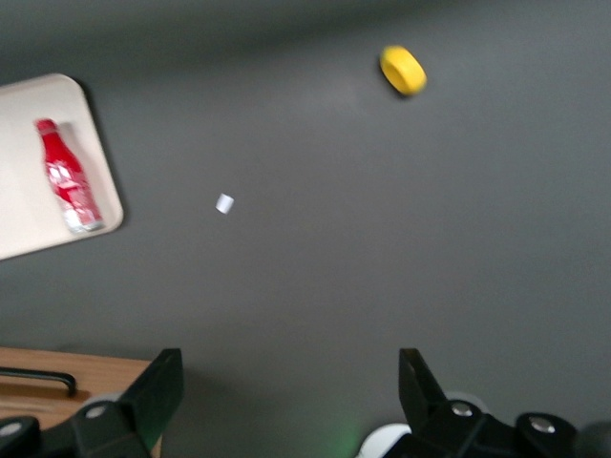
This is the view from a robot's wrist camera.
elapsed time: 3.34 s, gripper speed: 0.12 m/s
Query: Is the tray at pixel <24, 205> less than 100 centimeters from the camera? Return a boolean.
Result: True
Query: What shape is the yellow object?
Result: A round ring.
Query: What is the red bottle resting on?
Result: The red bottle is resting on a pale tray.
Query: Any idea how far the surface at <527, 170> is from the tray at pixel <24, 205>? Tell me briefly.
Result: roughly 89.5 centimeters
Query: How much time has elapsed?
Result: The elapsed time is 3.34 s.
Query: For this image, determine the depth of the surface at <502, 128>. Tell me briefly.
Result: About 65.6 centimeters.
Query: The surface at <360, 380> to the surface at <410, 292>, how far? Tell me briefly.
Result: Somewhere around 19.4 centimeters.
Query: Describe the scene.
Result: A dark grey surface holds a pale tray with a red bottle on it, a small white piece and a yellow ring. Part of a wooden item with a black handle shows at the lower left, and black gripper parts reach in from the bottom edge.
